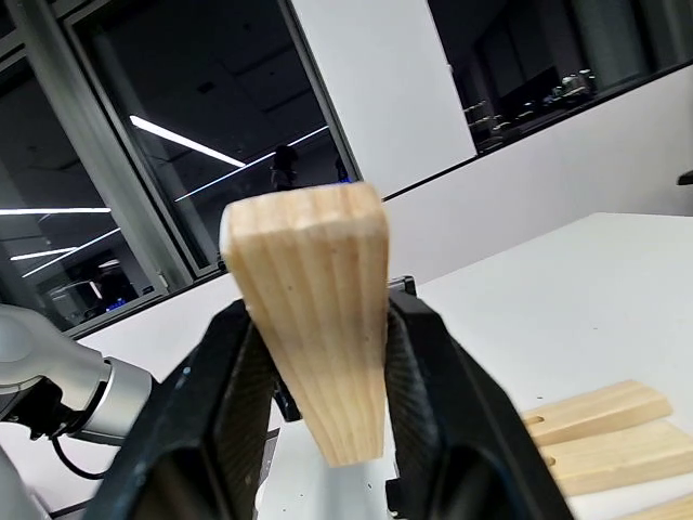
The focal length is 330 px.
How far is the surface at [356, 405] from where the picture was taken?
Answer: 10.5 centimetres
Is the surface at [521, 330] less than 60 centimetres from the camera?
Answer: yes
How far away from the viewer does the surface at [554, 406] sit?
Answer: 31.1 centimetres
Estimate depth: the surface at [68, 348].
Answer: 28.0 centimetres
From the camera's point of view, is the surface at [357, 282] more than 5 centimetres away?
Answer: yes
